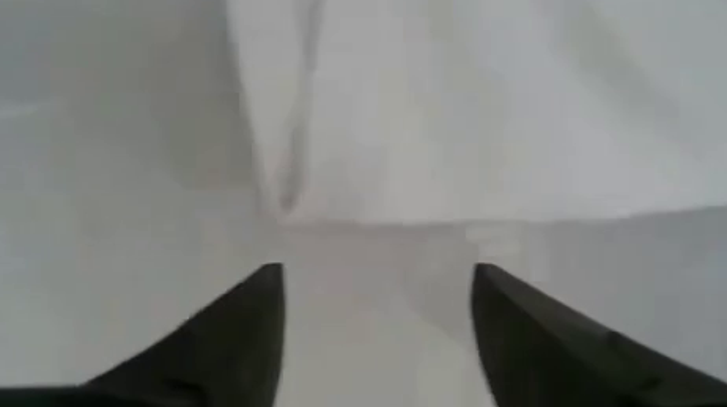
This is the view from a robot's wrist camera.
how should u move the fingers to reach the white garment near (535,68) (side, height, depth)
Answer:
Right 2.1 inches, up 1.5 inches, forward 2.7 inches.
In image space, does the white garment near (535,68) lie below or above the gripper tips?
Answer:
Above.
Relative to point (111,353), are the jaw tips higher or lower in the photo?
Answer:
Higher.
